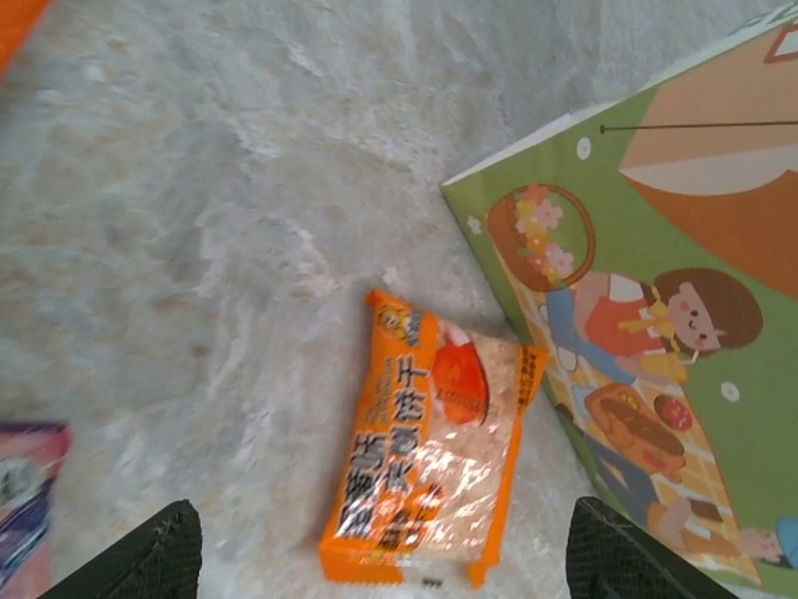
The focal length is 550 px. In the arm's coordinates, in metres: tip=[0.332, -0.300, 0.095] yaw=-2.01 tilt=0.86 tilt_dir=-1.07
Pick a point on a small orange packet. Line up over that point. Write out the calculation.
Small orange packet: at (428, 442)
Going straight down, the gripper lands at: (220, 490)
Error right in the image ≈ 0.065 m
Error up in the image ≈ 0.014 m
Image right, in the arm's axes = (cos(yaw), sin(yaw)) = (cos(-2.01), sin(-2.01)) = (-0.425, -0.905)
Image up, in the arm's axes = (-sin(yaw), cos(yaw)) = (0.905, -0.425)
Move = error right × image right + error up × image up = 0.065 × (-0.425, -0.905) + 0.014 × (0.905, -0.425) = (-0.015, -0.065) m
New position = tip + move = (0.332, -0.300) + (-0.015, -0.065) = (0.317, -0.365) m
Distance to move = √((-0.015)² + (-0.065)²) = 0.067 m
Lined up already (within 0.02 m)? 0.067 ≥ 0.02, so no
